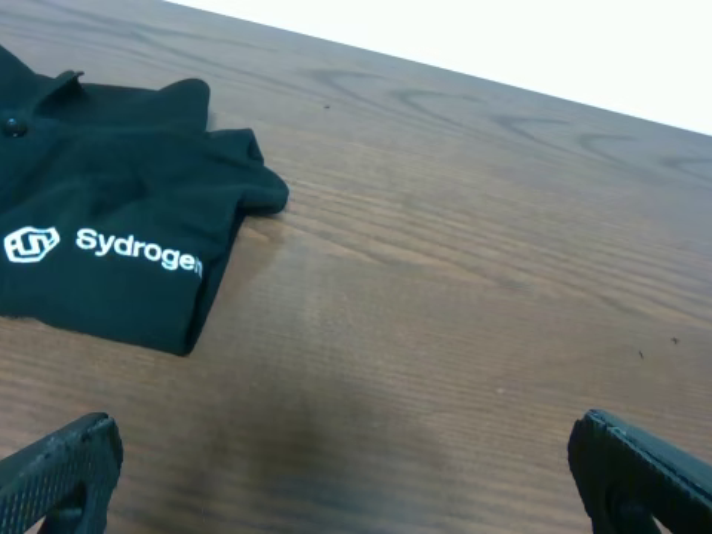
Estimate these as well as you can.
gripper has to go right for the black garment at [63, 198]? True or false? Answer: False.
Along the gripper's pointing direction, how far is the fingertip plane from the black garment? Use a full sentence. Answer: The approach depth from the fingertips to the black garment is about 16.3 centimetres.
